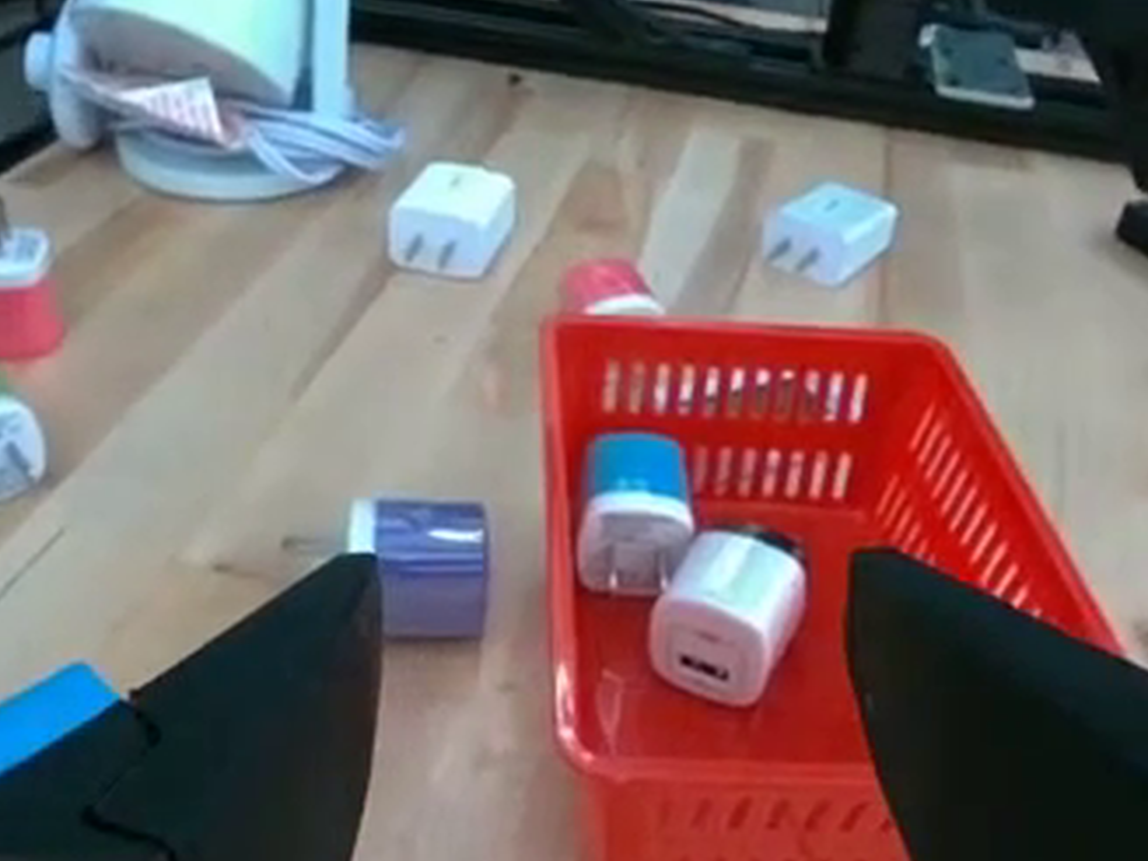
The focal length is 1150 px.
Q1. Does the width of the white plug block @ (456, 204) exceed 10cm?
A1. No.

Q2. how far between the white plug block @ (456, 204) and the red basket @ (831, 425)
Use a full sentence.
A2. The vector from the white plug block @ (456, 204) to the red basket @ (831, 425) has a length of 18.1cm.

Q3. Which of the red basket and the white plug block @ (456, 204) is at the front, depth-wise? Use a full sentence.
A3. Measured from the camera, the closer of the red basket and the white plug block @ (456, 204) is the red basket.

